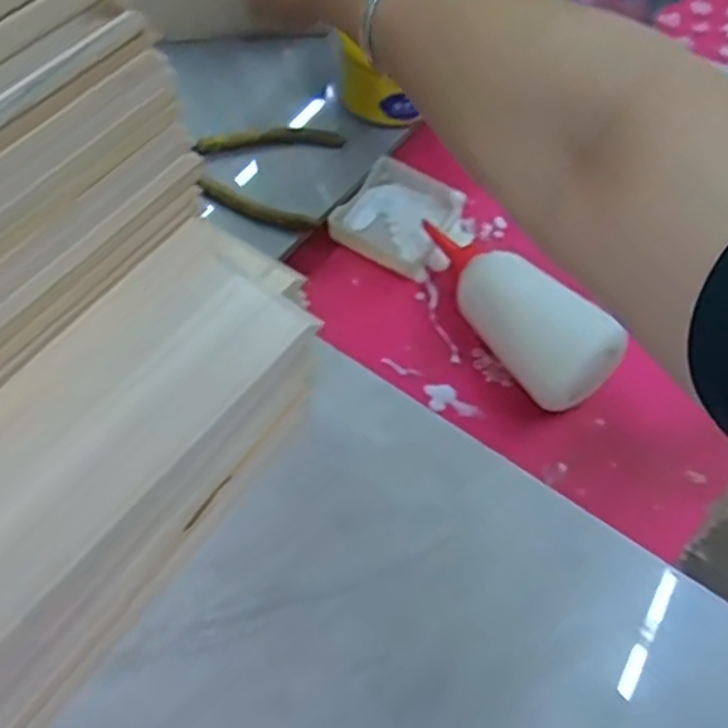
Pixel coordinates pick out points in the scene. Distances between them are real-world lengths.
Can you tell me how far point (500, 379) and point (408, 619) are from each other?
163 millimetres

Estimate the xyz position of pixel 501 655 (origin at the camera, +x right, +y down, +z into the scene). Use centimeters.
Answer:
(6.8, 14.3, 35.7)

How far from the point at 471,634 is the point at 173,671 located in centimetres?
14.5

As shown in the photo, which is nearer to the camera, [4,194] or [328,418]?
[4,194]

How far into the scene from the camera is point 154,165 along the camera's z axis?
281 mm

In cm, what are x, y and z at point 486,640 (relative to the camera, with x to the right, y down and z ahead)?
(6.1, 13.7, 36.0)

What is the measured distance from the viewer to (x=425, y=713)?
1.142 feet

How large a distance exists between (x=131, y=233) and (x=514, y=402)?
25.0 centimetres

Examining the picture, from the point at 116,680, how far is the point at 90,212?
21.5 centimetres

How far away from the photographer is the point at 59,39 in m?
0.21

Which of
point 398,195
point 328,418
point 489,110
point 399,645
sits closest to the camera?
point 489,110

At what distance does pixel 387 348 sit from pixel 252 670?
0.688ft

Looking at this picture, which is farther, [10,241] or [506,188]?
[506,188]

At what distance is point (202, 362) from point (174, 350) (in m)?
0.01

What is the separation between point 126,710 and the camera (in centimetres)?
33.1

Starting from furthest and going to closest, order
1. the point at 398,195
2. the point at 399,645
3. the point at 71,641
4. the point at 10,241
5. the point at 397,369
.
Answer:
the point at 398,195
the point at 397,369
the point at 399,645
the point at 71,641
the point at 10,241

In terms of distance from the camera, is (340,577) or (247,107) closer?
(340,577)

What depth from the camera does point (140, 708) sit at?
0.33m

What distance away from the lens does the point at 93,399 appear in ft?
0.91

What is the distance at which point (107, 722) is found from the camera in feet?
1.08

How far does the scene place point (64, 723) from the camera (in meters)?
0.33

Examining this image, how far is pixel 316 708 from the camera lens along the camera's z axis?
0.34m

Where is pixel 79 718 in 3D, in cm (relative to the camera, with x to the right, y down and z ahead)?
(-12.9, 16.1, 32.9)
